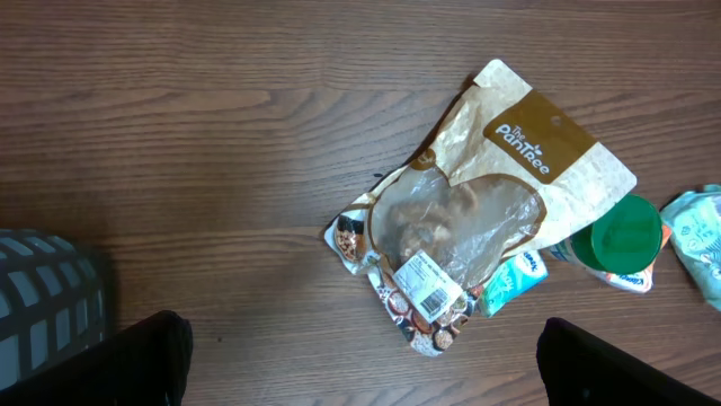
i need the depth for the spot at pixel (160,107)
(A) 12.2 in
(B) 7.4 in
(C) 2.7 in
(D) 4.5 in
(A) 12.2 in
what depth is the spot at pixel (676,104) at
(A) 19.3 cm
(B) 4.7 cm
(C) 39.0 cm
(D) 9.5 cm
(C) 39.0 cm
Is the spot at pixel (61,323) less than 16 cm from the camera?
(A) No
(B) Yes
(A) No
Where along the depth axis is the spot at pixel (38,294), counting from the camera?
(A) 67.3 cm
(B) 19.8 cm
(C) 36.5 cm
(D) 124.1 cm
(B) 19.8 cm
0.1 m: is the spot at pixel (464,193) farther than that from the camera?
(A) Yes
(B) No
(A) Yes
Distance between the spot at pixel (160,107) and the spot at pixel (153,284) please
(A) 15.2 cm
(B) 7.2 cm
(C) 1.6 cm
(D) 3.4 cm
(A) 15.2 cm
